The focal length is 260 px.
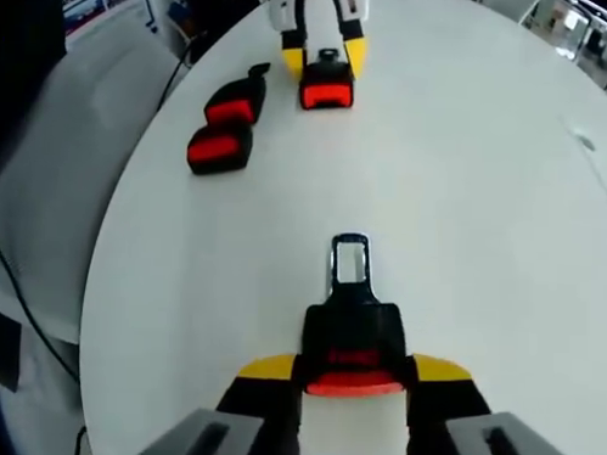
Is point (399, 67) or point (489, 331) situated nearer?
point (489, 331)

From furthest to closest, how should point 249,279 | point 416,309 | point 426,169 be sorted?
point 426,169, point 249,279, point 416,309

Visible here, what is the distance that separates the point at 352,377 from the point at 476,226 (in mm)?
127

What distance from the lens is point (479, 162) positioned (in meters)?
0.174

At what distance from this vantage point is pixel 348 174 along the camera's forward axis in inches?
7.20

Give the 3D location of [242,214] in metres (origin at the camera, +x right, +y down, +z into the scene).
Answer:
(-0.043, -0.009, 0.179)

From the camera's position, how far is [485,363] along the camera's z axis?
0.103m

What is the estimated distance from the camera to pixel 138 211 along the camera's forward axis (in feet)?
0.671

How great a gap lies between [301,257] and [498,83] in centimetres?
36.3

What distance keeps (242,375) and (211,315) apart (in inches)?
2.79

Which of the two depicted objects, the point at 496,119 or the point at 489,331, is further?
the point at 496,119

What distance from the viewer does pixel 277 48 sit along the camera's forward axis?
1.136 ft

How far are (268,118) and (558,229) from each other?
281 mm

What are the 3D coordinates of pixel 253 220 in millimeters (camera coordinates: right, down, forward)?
(-34, -5, 175)

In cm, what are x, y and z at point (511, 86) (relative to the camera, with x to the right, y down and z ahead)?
(28.8, -21.7, 24.0)

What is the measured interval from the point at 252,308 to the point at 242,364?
0.110 feet

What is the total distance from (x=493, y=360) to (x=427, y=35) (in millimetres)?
521

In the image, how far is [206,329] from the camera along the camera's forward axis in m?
0.142

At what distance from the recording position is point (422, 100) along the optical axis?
0.224 meters

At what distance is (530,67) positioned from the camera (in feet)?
0.959

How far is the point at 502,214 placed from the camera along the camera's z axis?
5.78 inches

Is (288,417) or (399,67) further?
(399,67)

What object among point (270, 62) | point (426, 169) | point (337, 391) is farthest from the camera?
point (270, 62)
